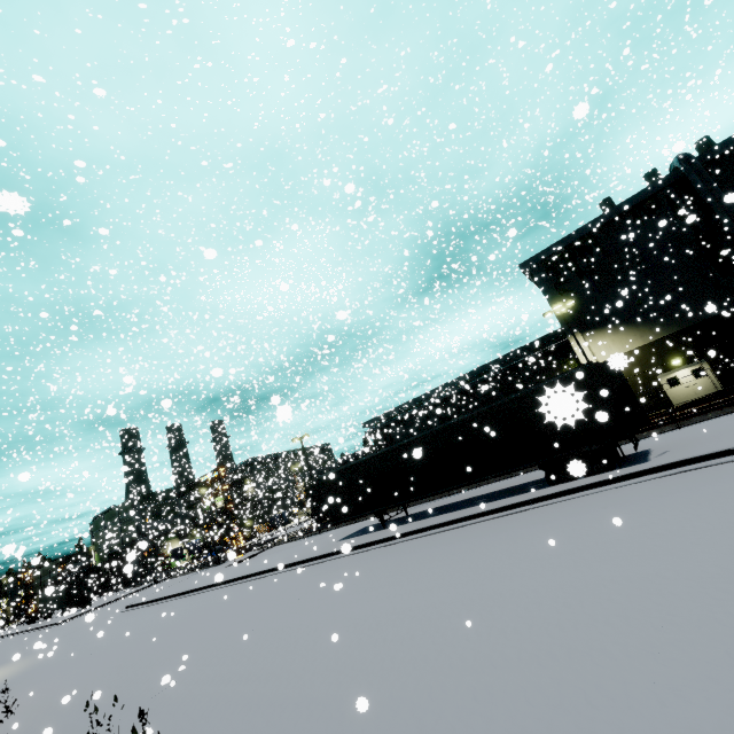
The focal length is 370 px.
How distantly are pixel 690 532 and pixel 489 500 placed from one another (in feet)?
31.7

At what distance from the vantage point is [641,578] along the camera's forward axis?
5605 millimetres

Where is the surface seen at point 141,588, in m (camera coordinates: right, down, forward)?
(-26.04, 25.64, 42.41)

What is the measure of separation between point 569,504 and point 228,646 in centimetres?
1064

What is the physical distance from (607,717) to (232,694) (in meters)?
6.45

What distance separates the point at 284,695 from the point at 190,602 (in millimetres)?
17475

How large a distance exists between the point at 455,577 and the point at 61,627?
139 feet

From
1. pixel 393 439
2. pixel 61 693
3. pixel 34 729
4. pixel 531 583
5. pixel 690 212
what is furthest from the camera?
pixel 393 439

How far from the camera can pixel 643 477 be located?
36.4 ft

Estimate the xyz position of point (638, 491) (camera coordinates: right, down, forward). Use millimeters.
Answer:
(7529, 3454, 10188)

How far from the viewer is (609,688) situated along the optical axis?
12.3ft

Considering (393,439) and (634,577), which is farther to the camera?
(393,439)

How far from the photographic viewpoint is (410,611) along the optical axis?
7605 mm

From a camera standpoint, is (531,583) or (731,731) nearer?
(731,731)

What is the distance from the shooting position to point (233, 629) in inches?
445

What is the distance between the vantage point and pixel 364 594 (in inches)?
391

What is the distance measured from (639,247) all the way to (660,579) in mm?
31757

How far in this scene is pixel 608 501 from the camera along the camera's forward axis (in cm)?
1023

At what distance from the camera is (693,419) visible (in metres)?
17.3

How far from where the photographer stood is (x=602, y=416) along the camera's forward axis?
411cm

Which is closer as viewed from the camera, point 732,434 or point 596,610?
point 596,610

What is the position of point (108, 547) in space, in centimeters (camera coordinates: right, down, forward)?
(-5501, 3842, 7806)

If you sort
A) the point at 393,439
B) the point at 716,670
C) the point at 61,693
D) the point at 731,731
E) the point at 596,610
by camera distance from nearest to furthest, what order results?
the point at 731,731 < the point at 716,670 < the point at 596,610 < the point at 61,693 < the point at 393,439
